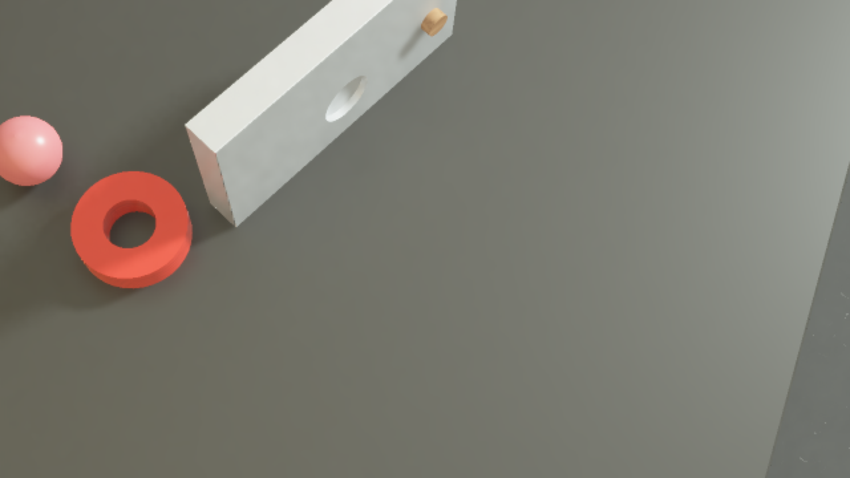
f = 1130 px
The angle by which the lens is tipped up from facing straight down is 21 degrees.
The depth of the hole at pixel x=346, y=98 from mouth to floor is 0.005 m.
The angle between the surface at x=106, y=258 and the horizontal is 0 degrees.
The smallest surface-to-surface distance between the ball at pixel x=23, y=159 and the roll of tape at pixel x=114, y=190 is 0.025 m.
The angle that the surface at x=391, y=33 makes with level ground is 90 degrees.
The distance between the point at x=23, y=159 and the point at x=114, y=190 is 0.056 m.
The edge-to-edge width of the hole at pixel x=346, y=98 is 0.036 m.
